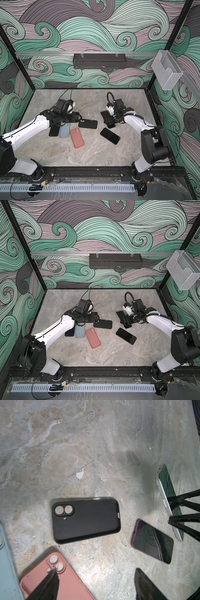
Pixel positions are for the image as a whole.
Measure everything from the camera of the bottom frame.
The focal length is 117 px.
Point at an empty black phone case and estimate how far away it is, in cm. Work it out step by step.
Pixel: (86, 520)
Opposite edges: (52, 524), (119, 512)
Size in the image = √((119 - 52)² + (524 - 512)²) = 68 px
Physical size ≈ 15.2 cm
Distance from the camera = focal length × physical size / size in the image = 117 × 15.2 / 68 = 26.2 cm
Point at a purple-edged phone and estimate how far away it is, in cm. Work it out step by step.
Pixel: (152, 542)
Opposite edges: (147, 554), (159, 530)
Size in the image = √((159 - 147)² + (554 - 530)²) = 27 px
Physical size ≈ 7.4 cm
Distance from the camera = focal length × physical size / size in the image = 117 × 7.4 / 27 = 32.1 cm
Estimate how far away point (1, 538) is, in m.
0.185
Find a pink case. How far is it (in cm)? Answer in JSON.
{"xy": [72, 587], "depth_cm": 22.4}
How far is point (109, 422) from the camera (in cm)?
29.8
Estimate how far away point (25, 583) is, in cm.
19.2
